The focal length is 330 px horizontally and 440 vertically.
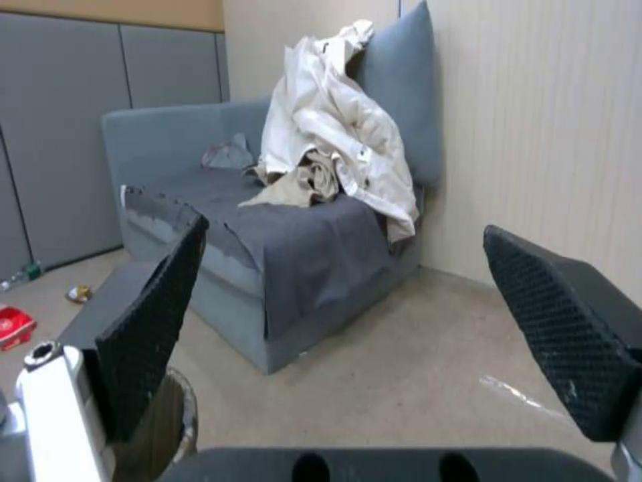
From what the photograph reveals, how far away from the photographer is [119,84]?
163.2 centimetres

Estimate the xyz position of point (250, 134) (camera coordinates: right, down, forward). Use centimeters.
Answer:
(-36.0, -42.4, 166.9)

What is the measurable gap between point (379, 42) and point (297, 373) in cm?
83.5

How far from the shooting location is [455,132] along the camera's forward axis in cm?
109.0

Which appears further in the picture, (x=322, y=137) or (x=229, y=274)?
(x=322, y=137)

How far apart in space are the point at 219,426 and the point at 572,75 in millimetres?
1099

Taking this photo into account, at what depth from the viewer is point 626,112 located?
2.593ft

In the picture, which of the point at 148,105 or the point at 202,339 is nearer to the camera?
the point at 202,339

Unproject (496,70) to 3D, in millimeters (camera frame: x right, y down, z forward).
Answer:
(531, -395, 972)

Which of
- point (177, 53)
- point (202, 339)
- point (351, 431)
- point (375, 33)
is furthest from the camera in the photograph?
point (177, 53)

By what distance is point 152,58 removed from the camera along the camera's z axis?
1714mm

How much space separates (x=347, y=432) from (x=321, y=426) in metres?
0.056

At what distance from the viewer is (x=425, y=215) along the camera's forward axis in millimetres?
1225

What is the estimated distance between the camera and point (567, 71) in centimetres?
85.5

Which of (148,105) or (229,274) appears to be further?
(148,105)

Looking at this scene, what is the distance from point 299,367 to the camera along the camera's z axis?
0.852 metres

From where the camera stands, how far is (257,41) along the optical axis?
5.780ft

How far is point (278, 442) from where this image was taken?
2.172 feet

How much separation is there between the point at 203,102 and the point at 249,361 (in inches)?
57.07

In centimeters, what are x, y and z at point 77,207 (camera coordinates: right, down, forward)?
(-120.2, -14.2, 159.5)

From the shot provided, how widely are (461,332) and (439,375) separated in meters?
0.181

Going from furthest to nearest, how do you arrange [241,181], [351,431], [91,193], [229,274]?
[91,193] → [241,181] → [229,274] → [351,431]

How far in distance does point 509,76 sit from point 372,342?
28.01 inches
